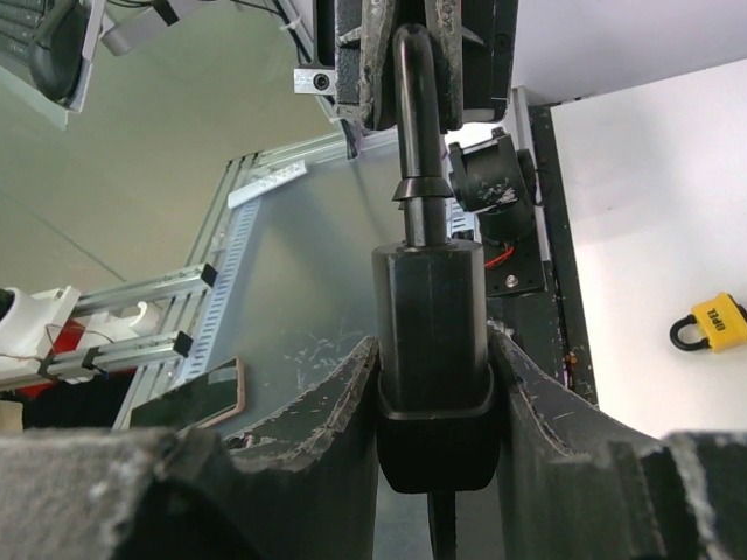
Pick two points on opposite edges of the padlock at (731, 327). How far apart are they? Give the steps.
Real size ≈ 4.9 cm
Opposite edges: (723, 292), (736, 346)
Size in the image = √((736 - 723)² + (346 - 292)²) = 56 px
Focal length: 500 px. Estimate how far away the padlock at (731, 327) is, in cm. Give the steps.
Distance = focal length · real size / size in the image = 500 · 4.9 / 56 = 43.8 cm
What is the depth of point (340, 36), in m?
0.155
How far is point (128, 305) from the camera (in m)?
0.794
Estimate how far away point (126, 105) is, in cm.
138.3
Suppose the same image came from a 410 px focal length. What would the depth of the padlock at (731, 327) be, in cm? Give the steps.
Distance = focal length · real size / size in the image = 410 · 4.9 / 56 = 35.9 cm
